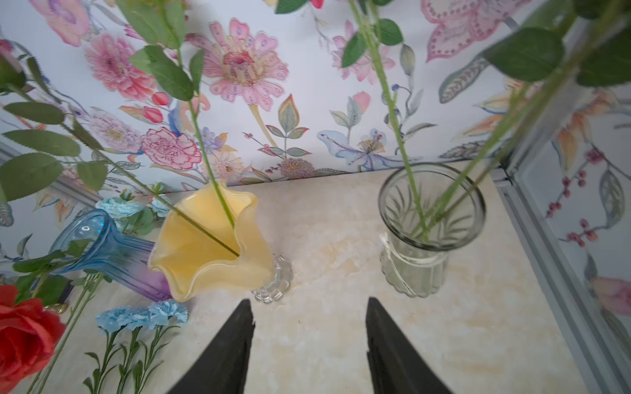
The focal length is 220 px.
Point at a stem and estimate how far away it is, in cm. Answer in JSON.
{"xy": [253, 105], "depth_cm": 42.2}
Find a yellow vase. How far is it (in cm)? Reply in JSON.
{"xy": [209, 268], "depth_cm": 23.7}
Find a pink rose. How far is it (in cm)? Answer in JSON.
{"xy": [172, 151], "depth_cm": 54.0}
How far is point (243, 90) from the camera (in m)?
0.398
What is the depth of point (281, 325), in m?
0.403
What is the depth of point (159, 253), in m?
0.276
